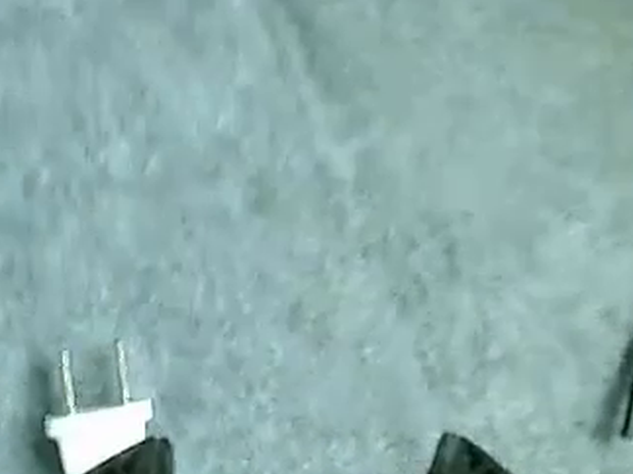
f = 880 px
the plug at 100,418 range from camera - 19.8 cm.
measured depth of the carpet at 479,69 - 23.2 cm.
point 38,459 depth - 20.1 cm.
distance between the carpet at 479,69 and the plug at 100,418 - 12.7 cm.
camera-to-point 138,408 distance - 20.2 cm.
